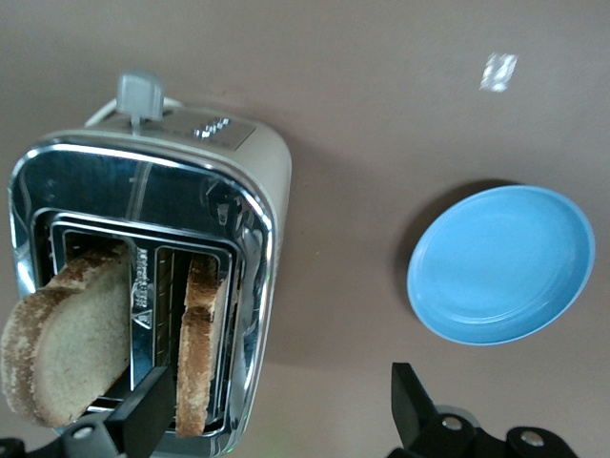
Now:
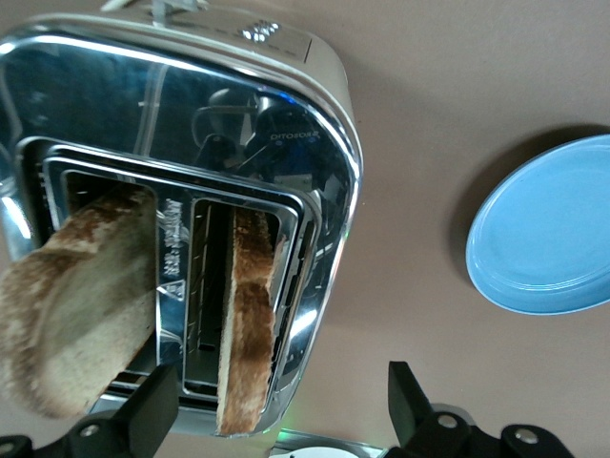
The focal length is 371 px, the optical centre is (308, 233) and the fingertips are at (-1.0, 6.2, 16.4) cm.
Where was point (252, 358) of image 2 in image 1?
[196, 359]
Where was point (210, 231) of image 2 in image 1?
[174, 274]
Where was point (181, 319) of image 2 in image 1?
[150, 344]
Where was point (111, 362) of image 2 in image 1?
[93, 384]
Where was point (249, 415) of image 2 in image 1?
[196, 411]
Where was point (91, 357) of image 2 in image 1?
[77, 376]
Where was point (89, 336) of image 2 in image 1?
[75, 357]
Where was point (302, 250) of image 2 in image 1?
[239, 283]
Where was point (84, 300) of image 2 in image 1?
[74, 325]
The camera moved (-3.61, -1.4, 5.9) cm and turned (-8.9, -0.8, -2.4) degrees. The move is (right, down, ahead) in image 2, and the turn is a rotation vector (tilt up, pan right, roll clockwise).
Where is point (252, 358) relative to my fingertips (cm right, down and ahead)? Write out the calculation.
Match in image 1: (196, 359)
Lens distortion: small
Without the rotation = (196, 359) rotated by (8.9, 0.8, 2.4) degrees = (202, 293)
Shift in y = 293 − 358 = -65 px
Pixels from centre = 293 − 233 = 60 px
Depth = (focal length × move down − pixels from centre × move ahead) ÷ shift = (371 × (-1.4) − 60 × 5.9) ÷ (-65) = (-519.4 − 354) ÷ (-65) = -873.4 ÷ (-65) = 13.4 cm
Right of the camera = (x − centre x) × depth ÷ focal length = (252 − 308) × 13.4 ÷ 371 = -2.0 cm
Down from the camera = (y − centre y) × depth ÷ focal length = (358 − 233) × 13.4 ÷ 371 = 4.5 cm
Offset = (right, down, depth) − fingertips = (-2.0, 4.5, 13.4) − (-1.0, 6.2, 16.4) = (-1.0, -1.7, -3.0) cm
Between the fingers? no
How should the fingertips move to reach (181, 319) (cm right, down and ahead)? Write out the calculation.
Match in image 1: (150, 344)
Lens distortion: small
Without the rotation = (150, 344) rotated by (8.9, 0.8, 2.4) degrees = (158, 277)
Shift in y = 277 − 319 = -42 px
Pixels from centre = 277 − 233 = 44 px
Depth = (focal length × move down − pixels from centre × move ahead) ÷ shift = (371 × (-1.4) − 44 × 5.9) ÷ (-42) = (-519.4 − 259.6) ÷ (-42) = -779 ÷ (-42) = 18.5 cm
Right of the camera = (x − centre x) × depth ÷ focal length = (181 − 308) × 18.5 ÷ 371 = -6.3 cm
Down from the camera = (y − centre y) × depth ÷ focal length = (319 − 233) × 18.5 ÷ 371 = 4.3 cm
Offset = (right, down, depth) − fingertips = (-6.3, 4.3, 18.5) − (-1.0, 6.2, 16.4) = (-5.3, -1.9, 2.1) cm
Between the fingers? no
